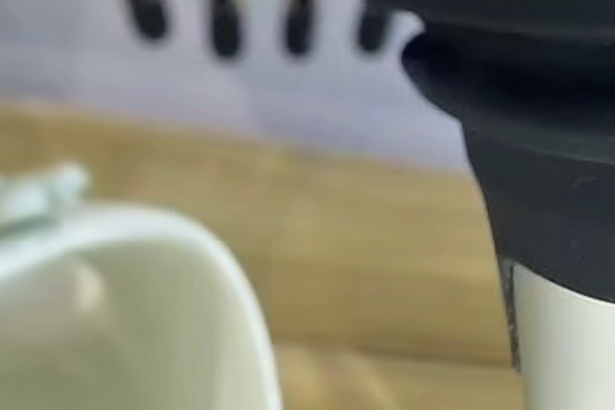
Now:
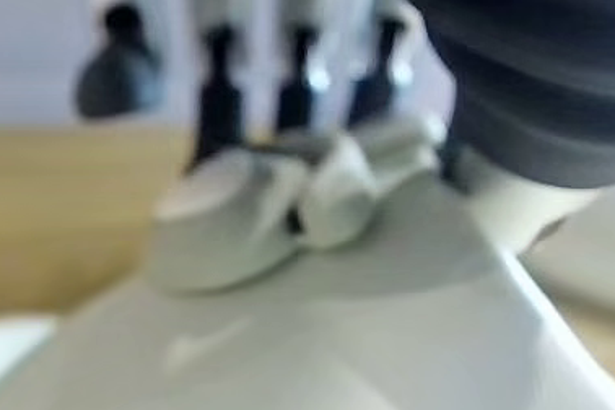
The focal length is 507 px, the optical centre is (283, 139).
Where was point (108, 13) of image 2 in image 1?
moved
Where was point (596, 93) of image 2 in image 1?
on the gripper
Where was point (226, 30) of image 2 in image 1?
on the gripper
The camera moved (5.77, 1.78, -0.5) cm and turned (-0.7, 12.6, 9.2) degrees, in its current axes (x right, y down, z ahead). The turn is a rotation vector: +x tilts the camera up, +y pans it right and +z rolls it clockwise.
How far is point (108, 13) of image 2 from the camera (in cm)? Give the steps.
Same point in image 1: it moved, so can't triangulate
Depth: about 15.8 cm
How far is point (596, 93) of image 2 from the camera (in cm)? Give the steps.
Same point in image 1: it moves with the camera, so can't triangulate
Depth: about 8.0 cm
